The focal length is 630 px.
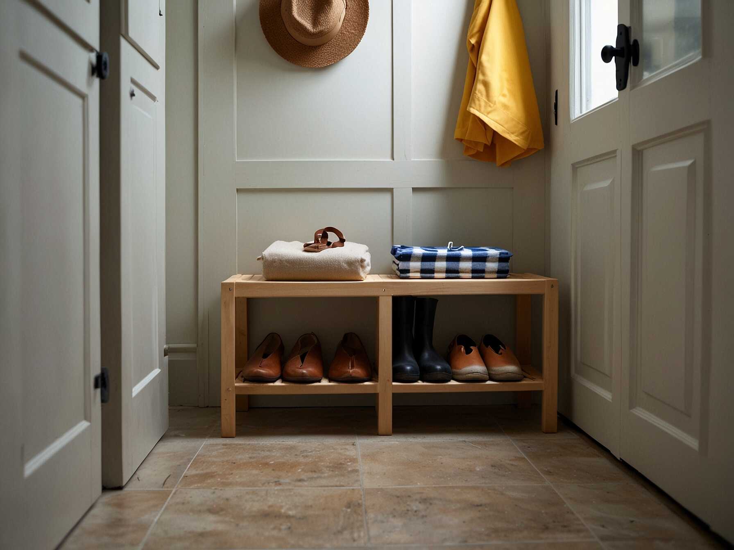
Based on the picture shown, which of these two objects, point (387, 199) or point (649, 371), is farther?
point (387, 199)

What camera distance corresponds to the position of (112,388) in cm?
149

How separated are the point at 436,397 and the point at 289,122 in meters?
1.13

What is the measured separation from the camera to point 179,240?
2.25 meters

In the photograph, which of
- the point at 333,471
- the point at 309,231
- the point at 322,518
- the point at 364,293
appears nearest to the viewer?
the point at 322,518

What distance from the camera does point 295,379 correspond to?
6.33 ft

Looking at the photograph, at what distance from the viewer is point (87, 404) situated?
1.36 meters

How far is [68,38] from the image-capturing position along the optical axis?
49.3 inches

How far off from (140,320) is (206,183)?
28.3 inches

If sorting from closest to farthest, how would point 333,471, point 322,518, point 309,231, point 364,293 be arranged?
point 322,518, point 333,471, point 364,293, point 309,231

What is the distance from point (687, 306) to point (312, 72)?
148 centimetres

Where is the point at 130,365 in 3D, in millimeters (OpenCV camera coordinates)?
(-588, 225, 1567)

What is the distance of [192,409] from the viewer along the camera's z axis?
7.36 ft

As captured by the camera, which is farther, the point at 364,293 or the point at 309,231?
the point at 309,231

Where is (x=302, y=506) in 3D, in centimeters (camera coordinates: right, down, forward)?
(-14, 51, 139)

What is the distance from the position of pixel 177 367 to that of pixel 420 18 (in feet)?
5.02

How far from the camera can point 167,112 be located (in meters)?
2.23

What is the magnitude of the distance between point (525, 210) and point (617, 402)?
851mm

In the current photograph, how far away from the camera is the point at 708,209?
1.28 m

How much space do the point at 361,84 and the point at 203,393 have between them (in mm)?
1245

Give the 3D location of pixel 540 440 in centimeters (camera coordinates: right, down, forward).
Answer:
(52, 50, 189)

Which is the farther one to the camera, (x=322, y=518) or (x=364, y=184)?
(x=364, y=184)

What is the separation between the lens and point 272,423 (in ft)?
6.81
